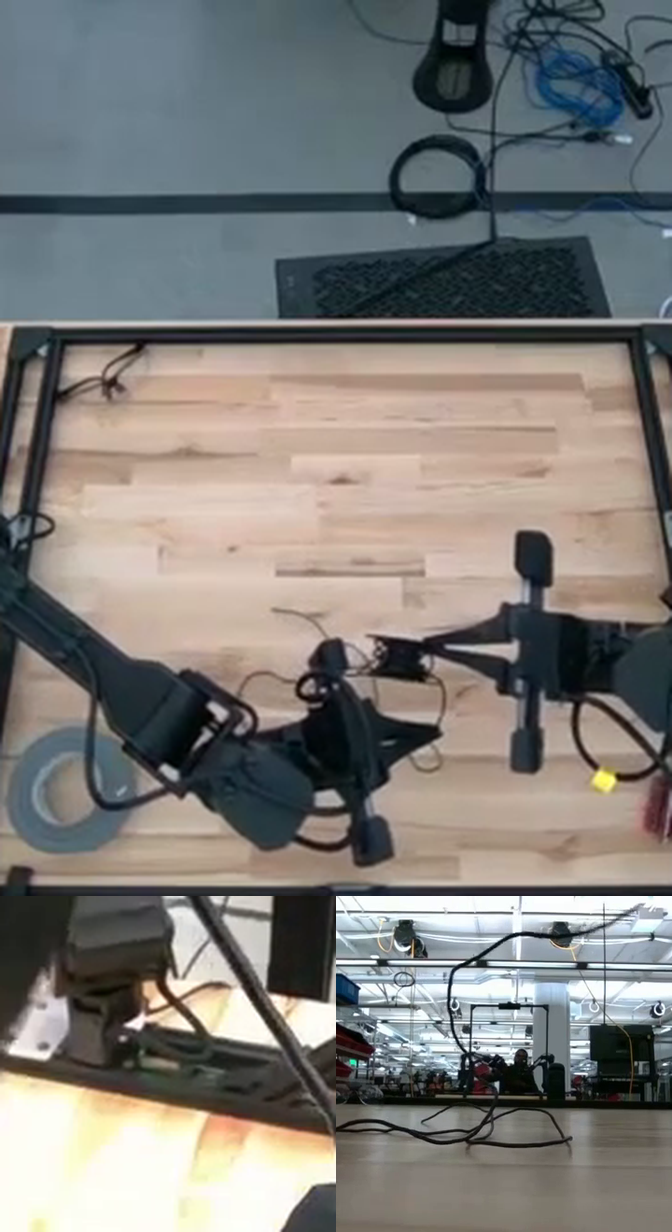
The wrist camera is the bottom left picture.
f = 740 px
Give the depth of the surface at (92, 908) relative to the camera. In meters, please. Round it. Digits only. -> 0.51
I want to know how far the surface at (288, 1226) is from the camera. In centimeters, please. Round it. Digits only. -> 9
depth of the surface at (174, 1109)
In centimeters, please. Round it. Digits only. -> 57
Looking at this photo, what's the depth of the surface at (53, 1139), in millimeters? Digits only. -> 543
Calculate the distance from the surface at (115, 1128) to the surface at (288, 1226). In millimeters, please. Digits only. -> 467
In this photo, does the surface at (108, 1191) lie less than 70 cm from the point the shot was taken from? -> yes
